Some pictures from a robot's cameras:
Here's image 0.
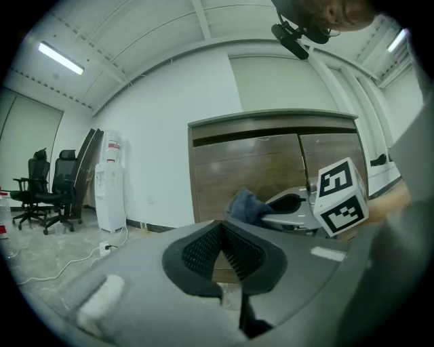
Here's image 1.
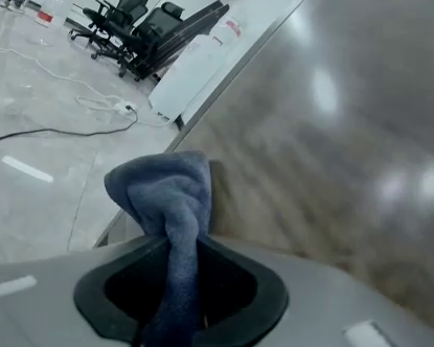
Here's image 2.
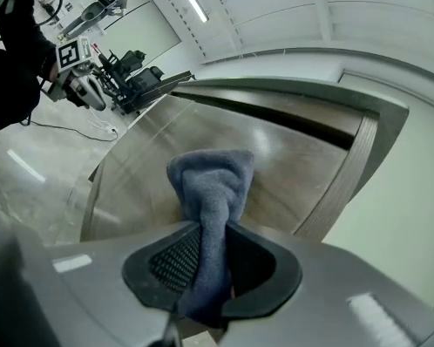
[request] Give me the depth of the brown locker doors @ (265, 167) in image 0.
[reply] The z-distance from the camera to the brown locker doors @ (265, 167) in image 0 is 29.1 cm.
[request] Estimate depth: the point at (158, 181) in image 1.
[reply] Looking through the camera, the point at (158, 181) in image 1 is about 11.2 cm away.
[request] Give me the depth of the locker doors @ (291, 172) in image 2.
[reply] Looking through the camera, the locker doors @ (291, 172) in image 2 is about 11.0 cm away.
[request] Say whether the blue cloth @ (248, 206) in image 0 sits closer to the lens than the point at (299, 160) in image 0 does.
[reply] yep
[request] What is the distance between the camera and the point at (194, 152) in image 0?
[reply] Looking through the camera, the point at (194, 152) in image 0 is about 33.4 cm away.
